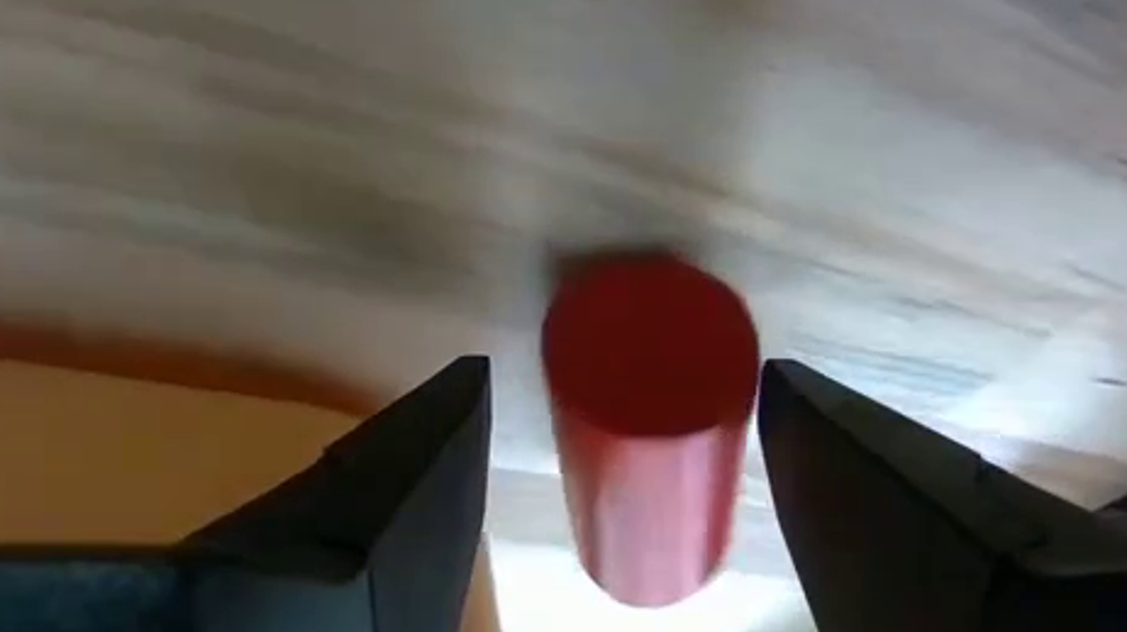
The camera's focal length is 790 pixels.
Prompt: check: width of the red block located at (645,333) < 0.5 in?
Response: no

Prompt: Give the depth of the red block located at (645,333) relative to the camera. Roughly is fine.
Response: about 11 cm

